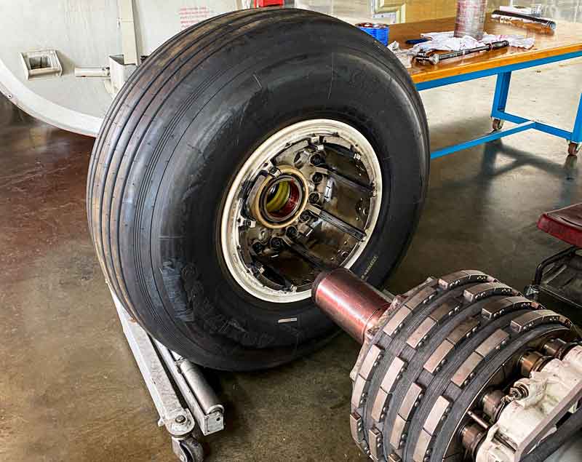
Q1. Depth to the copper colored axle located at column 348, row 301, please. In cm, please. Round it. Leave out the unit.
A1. 222

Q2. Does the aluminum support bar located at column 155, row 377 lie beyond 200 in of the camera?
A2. Nope.

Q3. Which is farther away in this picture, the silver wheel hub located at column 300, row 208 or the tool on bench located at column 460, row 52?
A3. tool on bench

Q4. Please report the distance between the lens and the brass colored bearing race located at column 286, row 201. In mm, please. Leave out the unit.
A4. 2631

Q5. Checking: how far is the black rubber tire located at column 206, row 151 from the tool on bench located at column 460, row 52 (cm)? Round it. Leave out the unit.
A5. 180

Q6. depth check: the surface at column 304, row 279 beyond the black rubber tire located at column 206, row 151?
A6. Yep.

